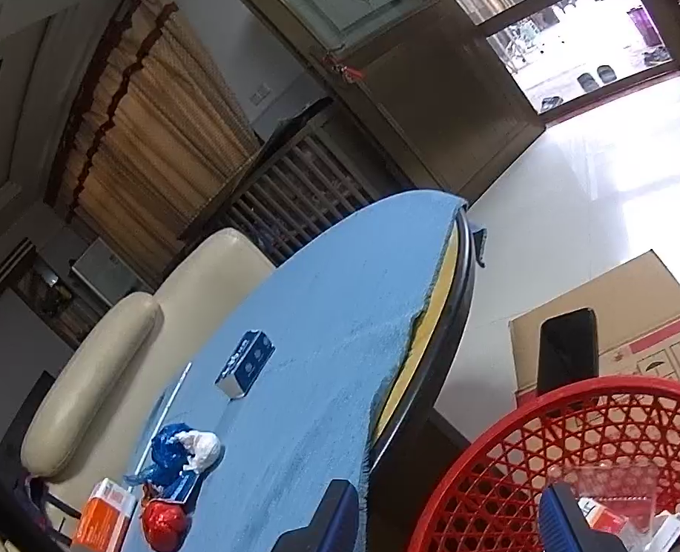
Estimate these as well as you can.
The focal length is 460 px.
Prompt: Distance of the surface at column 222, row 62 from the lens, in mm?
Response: 2890mm

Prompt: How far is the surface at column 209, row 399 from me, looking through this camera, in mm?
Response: 718mm

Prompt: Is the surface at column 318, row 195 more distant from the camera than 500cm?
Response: No

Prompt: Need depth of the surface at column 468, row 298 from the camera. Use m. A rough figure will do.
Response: 0.40m

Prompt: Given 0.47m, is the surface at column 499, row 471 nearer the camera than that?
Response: Yes

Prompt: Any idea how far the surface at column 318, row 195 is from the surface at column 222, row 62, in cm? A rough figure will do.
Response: 135cm

